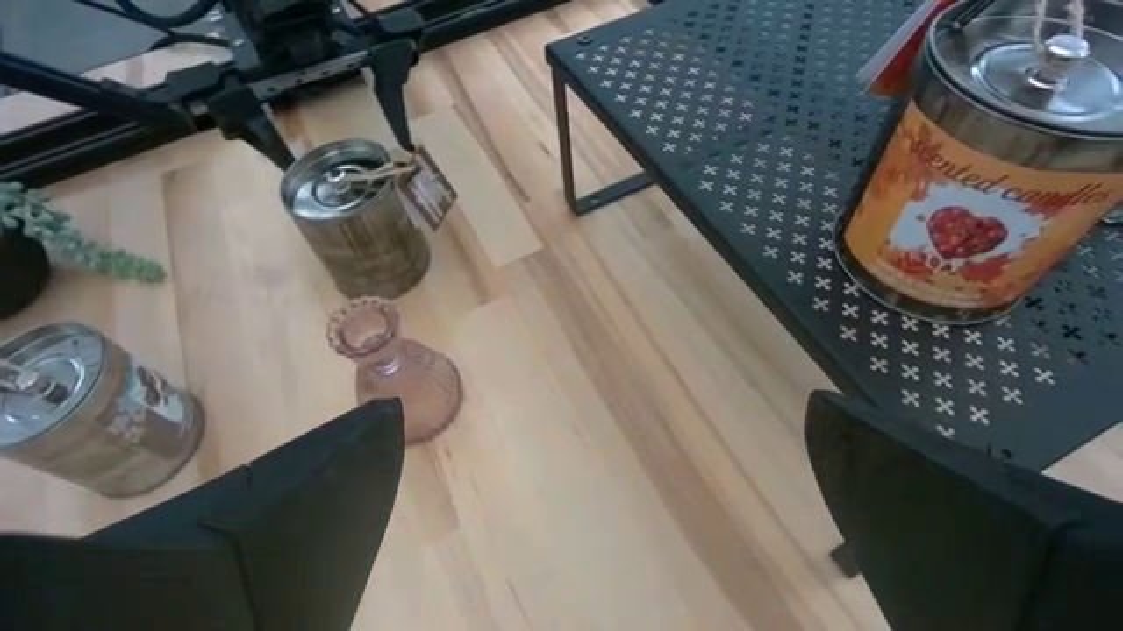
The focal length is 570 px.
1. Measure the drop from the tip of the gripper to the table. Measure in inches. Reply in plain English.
The drop is 9.3 inches.
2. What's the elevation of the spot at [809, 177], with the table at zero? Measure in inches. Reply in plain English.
Its height is 5.4 inches.
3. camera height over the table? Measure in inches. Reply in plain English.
The camera is at 13.3 inches.
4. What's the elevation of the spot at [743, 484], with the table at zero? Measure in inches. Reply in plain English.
Its height is 0.0 inches.
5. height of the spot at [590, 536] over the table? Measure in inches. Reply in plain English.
It's 0.0 inches up.
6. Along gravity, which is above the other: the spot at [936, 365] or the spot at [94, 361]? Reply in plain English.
It's the spot at [936, 365].
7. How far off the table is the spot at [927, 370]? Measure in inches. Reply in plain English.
It's 5.4 inches up.
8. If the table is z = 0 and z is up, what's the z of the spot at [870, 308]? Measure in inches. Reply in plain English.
It's 5.4 inches up.
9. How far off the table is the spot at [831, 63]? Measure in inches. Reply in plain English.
It's 5.4 inches up.
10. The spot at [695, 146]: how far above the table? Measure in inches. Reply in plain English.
It's 5.4 inches up.
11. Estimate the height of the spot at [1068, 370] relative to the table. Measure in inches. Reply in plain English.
It's 5.4 inches up.
